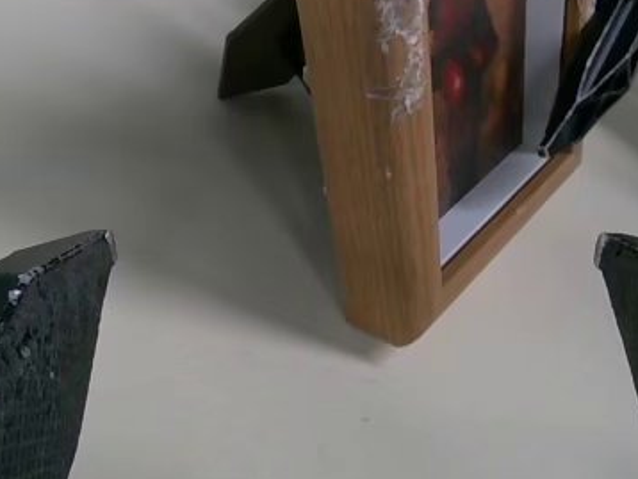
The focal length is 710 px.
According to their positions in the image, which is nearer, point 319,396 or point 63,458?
point 63,458

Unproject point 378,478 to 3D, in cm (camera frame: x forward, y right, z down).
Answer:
(18.4, 1.5, 6.1)

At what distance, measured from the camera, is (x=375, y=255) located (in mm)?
187

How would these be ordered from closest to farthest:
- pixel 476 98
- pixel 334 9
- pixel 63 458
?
pixel 63 458, pixel 334 9, pixel 476 98

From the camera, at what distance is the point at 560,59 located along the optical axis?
0.233 meters

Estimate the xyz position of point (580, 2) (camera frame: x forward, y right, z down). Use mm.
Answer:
(224, 83, -76)

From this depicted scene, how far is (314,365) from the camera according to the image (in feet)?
0.663

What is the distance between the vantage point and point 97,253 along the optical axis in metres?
0.096

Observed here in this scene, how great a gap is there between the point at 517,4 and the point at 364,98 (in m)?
0.087

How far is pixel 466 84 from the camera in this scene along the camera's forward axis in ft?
0.684

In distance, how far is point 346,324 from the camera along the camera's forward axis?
0.700ft

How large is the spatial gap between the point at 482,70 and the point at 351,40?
0.073 m

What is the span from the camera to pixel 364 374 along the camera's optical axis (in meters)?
0.204

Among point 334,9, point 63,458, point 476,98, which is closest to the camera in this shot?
point 63,458

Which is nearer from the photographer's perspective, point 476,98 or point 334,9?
point 334,9

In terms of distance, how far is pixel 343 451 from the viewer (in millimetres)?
187

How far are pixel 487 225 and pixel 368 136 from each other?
0.068m

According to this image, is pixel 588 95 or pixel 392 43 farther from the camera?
pixel 588 95

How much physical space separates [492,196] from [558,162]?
3.7cm

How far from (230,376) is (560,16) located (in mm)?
153

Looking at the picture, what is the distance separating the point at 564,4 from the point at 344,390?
13.9 centimetres

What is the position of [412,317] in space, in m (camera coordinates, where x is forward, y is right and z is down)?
(0.193, 0.025, 0.021)

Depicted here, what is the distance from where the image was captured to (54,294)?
0.079 m
